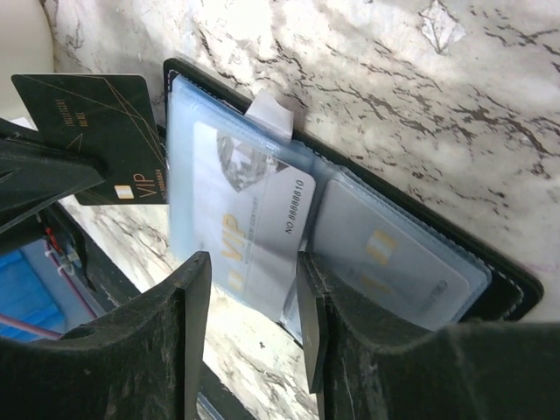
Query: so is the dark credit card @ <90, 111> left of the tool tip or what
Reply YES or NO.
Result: YES
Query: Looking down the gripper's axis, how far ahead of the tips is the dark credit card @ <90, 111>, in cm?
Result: 6 centimetres
